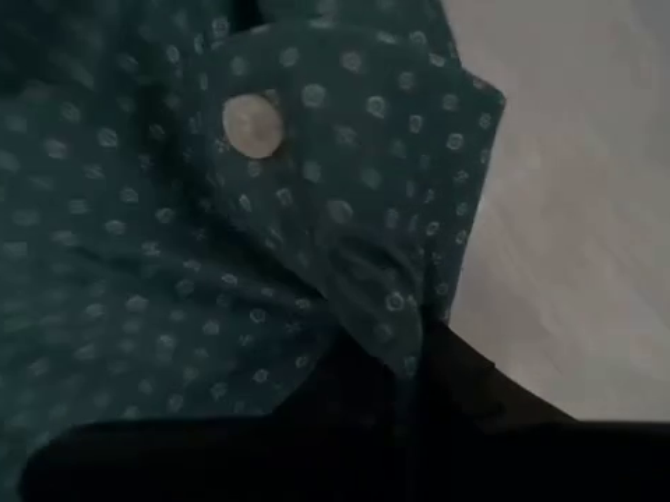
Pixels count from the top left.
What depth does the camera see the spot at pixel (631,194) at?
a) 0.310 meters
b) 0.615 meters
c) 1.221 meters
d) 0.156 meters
d)
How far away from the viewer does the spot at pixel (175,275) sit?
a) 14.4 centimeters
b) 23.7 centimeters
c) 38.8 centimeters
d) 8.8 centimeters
a)
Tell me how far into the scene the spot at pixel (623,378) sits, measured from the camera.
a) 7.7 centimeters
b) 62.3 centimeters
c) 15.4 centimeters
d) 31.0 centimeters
c)
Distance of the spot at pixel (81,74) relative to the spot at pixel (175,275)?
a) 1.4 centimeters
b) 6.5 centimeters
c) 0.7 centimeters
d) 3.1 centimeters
b)
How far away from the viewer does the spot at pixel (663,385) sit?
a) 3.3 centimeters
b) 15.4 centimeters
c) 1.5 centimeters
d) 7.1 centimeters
b)
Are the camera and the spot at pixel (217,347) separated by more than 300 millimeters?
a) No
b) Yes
a)
